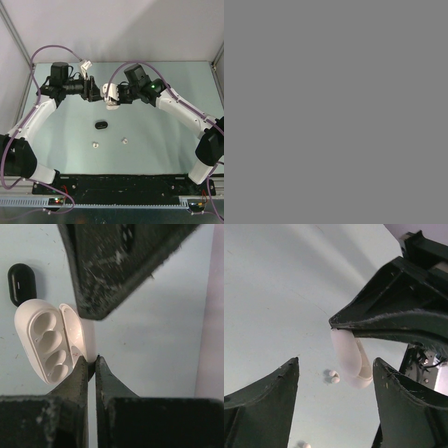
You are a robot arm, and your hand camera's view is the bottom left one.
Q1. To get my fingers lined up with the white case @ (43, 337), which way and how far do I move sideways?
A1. 0.030 metres to the left

